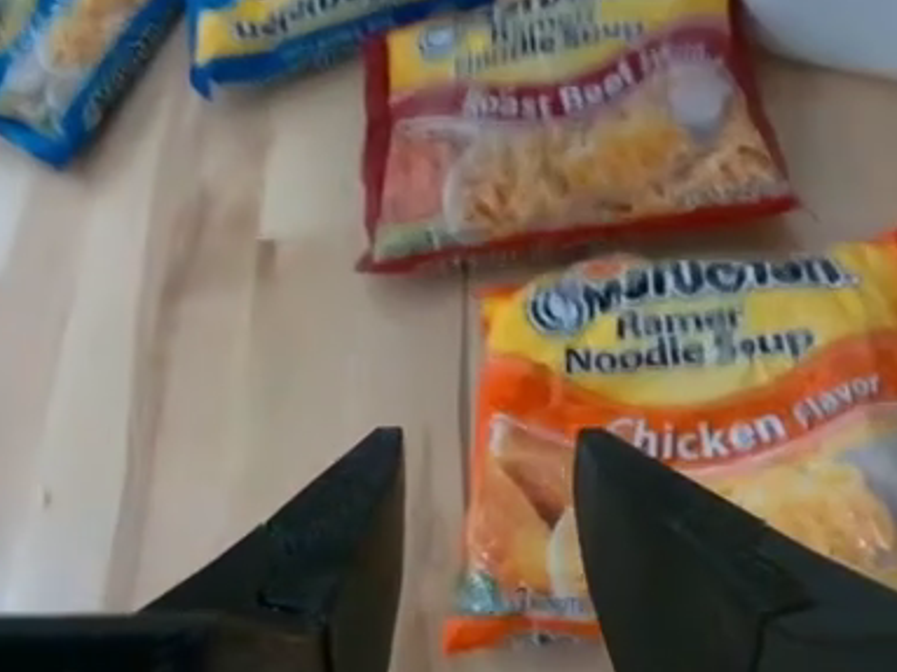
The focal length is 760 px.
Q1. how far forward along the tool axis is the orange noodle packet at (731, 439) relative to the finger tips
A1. 7.8 centimetres

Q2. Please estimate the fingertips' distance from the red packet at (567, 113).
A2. 17.5 centimetres

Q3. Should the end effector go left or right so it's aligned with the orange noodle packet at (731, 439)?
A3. right

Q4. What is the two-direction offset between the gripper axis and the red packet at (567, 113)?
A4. 3.8 centimetres to the right; 3.6 centimetres up

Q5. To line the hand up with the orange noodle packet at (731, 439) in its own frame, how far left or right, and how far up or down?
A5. 7.0 centimetres to the right; 3.8 centimetres down

